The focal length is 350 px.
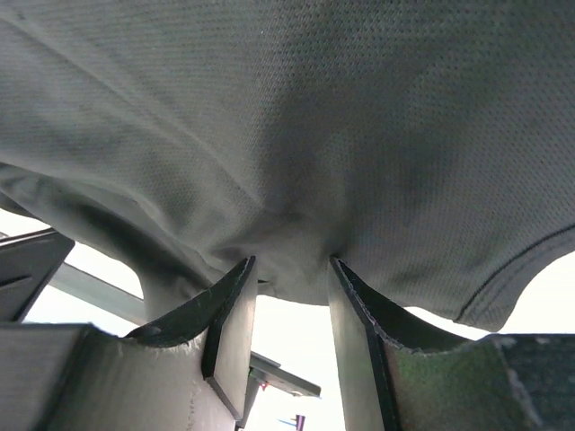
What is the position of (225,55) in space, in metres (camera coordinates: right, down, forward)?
(-0.017, -0.042, 0.089)

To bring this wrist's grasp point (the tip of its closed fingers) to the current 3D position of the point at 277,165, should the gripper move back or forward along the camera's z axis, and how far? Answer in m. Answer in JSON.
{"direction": "back", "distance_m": 0.041}

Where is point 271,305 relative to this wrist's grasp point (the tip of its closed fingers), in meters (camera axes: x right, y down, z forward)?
(-0.015, 0.041, 0.097)

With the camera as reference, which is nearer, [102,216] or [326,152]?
[326,152]

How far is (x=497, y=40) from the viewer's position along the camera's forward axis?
0.068m

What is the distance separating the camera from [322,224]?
0.130 metres

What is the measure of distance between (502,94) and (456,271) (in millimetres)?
65

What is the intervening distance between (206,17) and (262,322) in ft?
0.803

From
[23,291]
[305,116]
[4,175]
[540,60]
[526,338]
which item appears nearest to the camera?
[526,338]

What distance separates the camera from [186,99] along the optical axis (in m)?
0.103

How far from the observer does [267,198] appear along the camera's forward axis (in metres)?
0.120

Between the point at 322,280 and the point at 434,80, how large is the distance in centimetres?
10.2

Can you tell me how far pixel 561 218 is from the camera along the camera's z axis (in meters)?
0.095

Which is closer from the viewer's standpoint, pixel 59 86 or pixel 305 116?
pixel 305 116

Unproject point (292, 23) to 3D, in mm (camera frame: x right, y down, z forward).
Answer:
(-1, -43, 77)

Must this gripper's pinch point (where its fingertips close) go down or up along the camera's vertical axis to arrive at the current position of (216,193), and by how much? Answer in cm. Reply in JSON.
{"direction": "up", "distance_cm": 2.8}

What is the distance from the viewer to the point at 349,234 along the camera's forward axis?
0.129m

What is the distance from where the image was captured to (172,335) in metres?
0.070

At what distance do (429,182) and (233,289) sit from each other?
0.214 ft

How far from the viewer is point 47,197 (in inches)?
6.70

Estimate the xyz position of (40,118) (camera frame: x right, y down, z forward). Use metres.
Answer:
(-0.095, -0.038, 0.131)

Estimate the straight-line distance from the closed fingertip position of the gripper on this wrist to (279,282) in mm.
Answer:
34

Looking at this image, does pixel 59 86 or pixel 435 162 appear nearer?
pixel 435 162

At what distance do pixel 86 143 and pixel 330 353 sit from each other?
0.247 metres

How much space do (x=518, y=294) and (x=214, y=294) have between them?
0.100m

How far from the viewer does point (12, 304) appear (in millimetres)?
210

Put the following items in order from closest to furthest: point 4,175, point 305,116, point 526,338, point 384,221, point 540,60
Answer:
point 526,338, point 540,60, point 305,116, point 384,221, point 4,175
